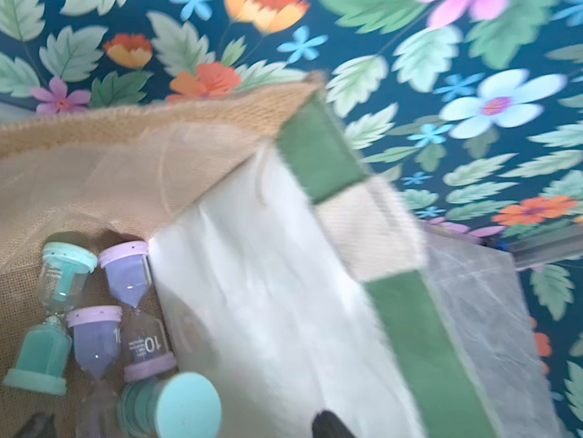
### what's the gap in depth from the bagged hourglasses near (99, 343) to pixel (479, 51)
0.086m

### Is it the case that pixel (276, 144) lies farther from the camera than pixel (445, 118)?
No

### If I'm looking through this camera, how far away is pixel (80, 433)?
0.248m

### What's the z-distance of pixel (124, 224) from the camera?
0.286m

